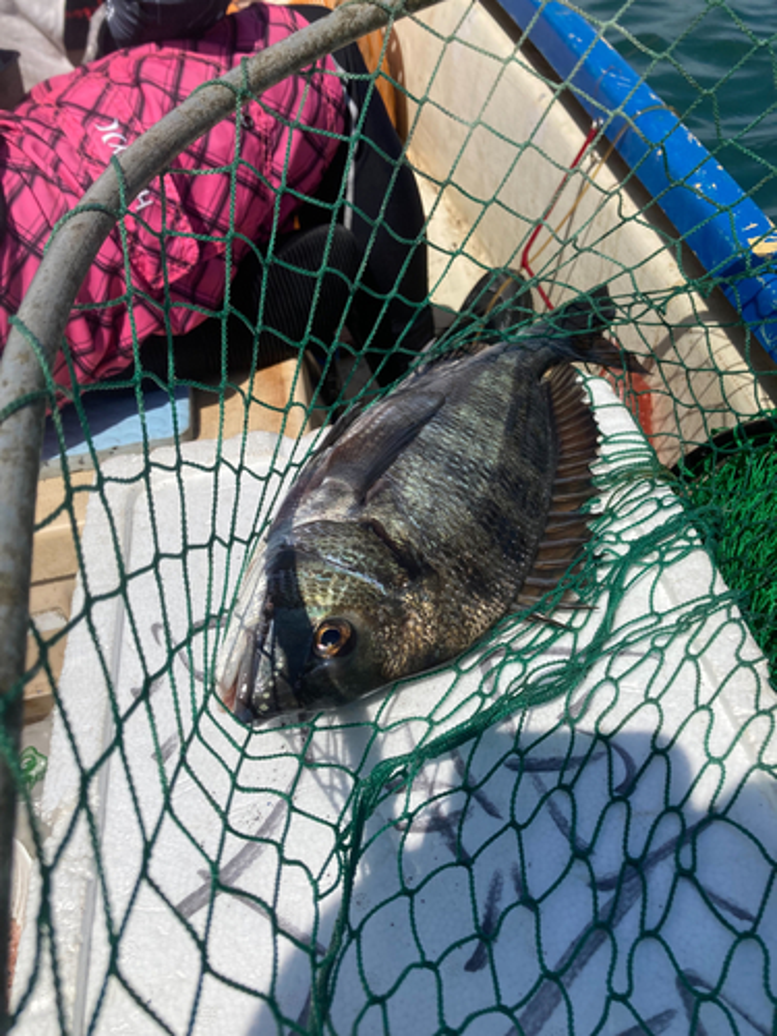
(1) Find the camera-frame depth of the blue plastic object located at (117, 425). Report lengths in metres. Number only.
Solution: 0.870
